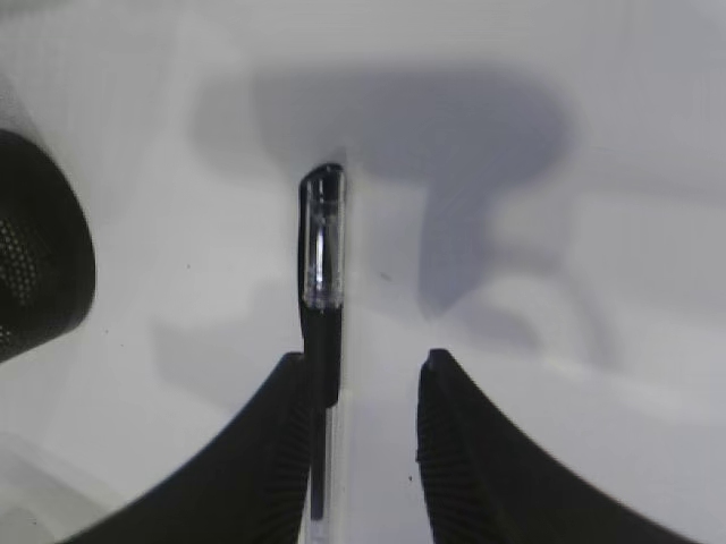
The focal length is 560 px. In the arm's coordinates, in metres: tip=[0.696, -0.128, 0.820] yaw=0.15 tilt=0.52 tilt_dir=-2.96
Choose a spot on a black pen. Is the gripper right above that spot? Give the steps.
Black pen: pixel (321, 240)
Spot straight below the gripper: (411, 307)
Error right in the picture ≈ -0.023 m
Error up in the picture ≈ 0.017 m
Picture right, in the arm's axes = (cos(yaw), sin(yaw)) = (cos(0.15), sin(0.15)) = (0.989, 0.149)
Picture up, in the arm's axes = (-sin(yaw), cos(yaw)) = (-0.149, 0.989)
Move = error right · picture right + error up · picture up = -0.023 · (0.989, 0.149) + 0.017 · (-0.149, 0.989) = (-0.025, 0.013) m
New position = tip + move = (0.696, -0.128) + (-0.025, 0.013) = (0.671, -0.115) m
Distance to move = √((-0.025)² + 0.013²) = 0.028 m
Lined up (within 0.02 m)? 0.028 ≥ 0.02, so no
